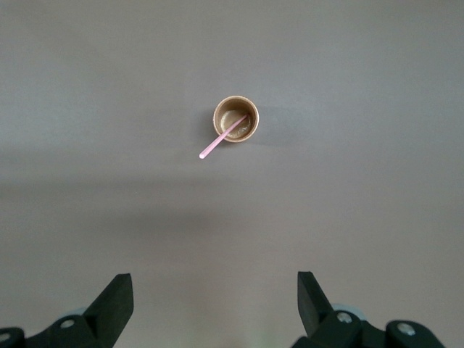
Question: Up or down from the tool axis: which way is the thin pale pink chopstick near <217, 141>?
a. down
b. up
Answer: b

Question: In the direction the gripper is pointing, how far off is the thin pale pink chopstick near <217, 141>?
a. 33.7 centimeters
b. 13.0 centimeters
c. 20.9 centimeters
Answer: a

